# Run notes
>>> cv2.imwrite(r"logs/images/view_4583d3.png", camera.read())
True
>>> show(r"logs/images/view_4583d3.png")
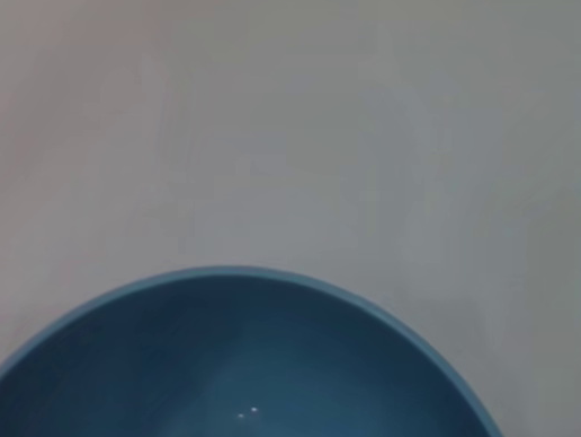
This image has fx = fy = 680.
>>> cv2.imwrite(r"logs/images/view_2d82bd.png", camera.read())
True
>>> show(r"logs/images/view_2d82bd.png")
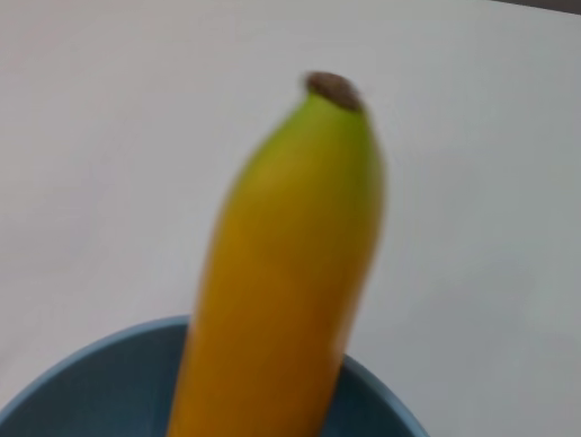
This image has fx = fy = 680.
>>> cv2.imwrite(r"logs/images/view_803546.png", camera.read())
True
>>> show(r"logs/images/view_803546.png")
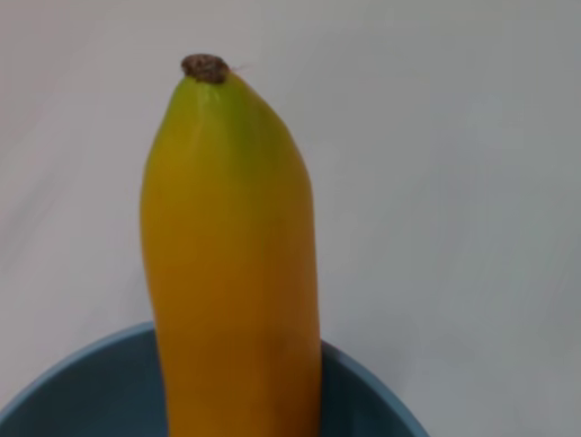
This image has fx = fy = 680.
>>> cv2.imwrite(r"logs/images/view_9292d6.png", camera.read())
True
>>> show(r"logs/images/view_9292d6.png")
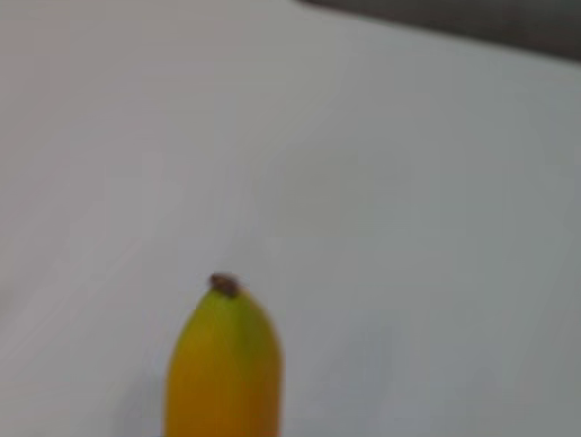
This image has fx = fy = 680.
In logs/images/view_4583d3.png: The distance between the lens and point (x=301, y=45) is 31.6 centimetres.
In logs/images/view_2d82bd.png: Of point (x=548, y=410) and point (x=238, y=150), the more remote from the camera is point (x=238, y=150).
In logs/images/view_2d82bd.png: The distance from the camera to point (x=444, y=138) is 40.3 centimetres.
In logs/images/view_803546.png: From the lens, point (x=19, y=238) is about 34.1 centimetres away.
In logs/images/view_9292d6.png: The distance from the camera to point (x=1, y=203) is 46.2 centimetres.
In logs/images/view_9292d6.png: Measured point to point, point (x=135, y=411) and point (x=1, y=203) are 19.4 centimetres apart.
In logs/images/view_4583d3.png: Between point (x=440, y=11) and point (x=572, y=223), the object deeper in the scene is point (x=440, y=11).
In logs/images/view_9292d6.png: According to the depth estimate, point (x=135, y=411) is 35.0 centimetres from the camera.
